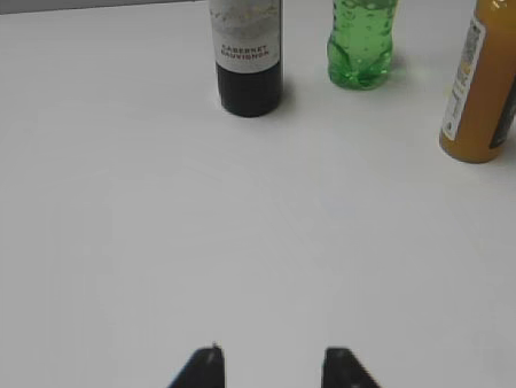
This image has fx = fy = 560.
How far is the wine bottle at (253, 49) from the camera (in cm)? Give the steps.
Actual size ≈ 6.0 cm
Opposite edges: (215, 49), (281, 49)
Size in the image = 281 - 215 = 66 px
Depth = focal length × actual size / size in the image = 560 × 6.0 / 66 = 50.9 cm
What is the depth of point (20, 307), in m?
0.418
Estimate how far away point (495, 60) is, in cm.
41.5
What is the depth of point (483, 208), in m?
0.449
